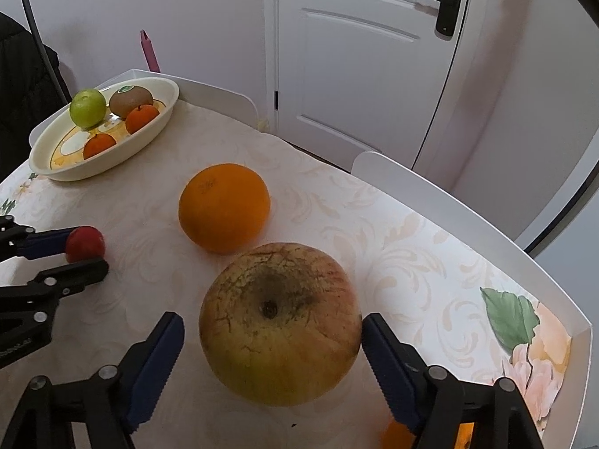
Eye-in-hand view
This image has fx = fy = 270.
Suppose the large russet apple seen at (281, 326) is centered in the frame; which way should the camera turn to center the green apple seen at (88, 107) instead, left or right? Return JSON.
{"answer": "left"}
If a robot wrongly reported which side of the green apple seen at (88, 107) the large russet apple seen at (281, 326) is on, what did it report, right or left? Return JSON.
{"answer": "left"}
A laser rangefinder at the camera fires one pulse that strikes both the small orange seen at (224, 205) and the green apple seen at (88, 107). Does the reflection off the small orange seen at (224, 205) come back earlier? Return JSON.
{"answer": "yes"}
